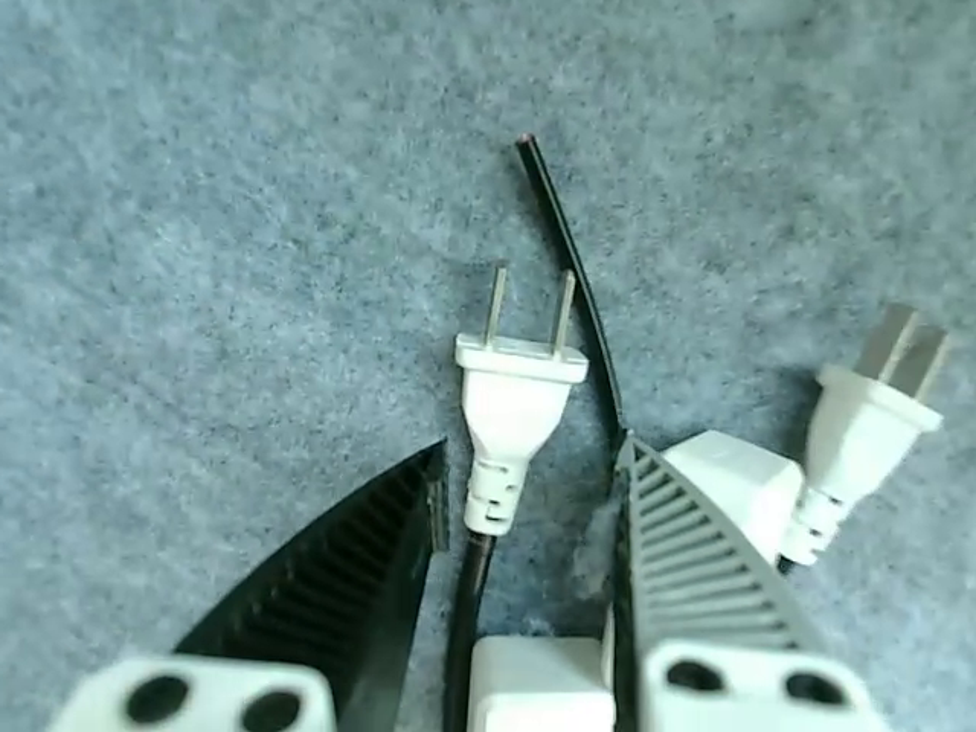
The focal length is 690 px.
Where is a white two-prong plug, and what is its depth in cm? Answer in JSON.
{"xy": [511, 400], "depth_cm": 12.1}
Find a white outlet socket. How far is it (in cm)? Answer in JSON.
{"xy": [735, 478], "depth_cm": 12.2}
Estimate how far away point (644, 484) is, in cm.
11.0
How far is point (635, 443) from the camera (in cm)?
13.1
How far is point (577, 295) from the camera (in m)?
0.129
